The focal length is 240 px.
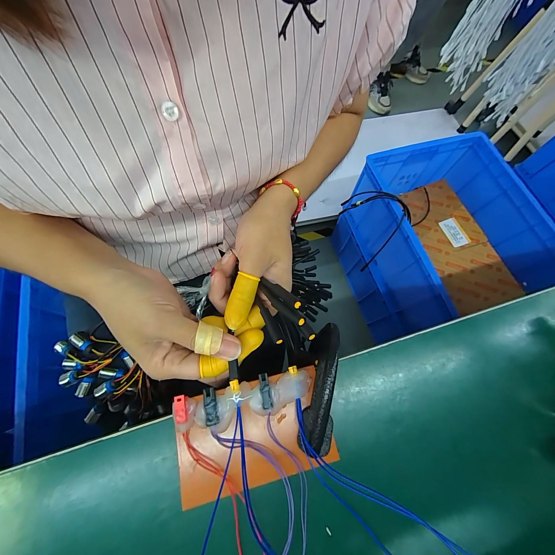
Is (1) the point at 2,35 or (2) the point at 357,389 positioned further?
(2) the point at 357,389

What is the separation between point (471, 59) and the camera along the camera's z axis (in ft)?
2.79

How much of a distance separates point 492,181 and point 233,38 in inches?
34.76

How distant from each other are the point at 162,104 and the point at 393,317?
0.76 meters

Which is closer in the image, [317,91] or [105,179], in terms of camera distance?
[105,179]

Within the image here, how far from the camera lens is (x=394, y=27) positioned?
8.78 inches

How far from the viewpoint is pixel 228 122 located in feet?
0.62

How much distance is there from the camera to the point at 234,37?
16.3 cm

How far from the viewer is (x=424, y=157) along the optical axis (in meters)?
0.75

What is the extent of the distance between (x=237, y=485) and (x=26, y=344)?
54.7 centimetres

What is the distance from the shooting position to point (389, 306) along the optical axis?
76.0cm

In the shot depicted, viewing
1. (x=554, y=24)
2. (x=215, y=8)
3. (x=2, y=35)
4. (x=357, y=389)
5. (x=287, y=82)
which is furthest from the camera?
(x=554, y=24)

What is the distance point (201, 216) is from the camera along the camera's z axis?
0.956 ft

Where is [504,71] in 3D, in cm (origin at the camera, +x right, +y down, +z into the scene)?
(66.8, -60.6, 71.1)

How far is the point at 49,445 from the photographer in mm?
453

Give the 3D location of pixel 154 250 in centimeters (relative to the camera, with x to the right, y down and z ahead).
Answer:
(-16.0, -3.5, 31.5)

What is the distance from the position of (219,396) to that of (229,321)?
0.06 meters

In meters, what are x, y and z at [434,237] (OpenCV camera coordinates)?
(0.505, -0.129, 0.776)

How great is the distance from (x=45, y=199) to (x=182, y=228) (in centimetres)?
12.5

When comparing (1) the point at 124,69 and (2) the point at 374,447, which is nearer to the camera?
(1) the point at 124,69

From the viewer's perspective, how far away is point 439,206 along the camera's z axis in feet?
2.62

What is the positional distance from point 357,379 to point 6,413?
2.201 ft

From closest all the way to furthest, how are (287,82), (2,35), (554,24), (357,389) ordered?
1. (2,35)
2. (287,82)
3. (357,389)
4. (554,24)
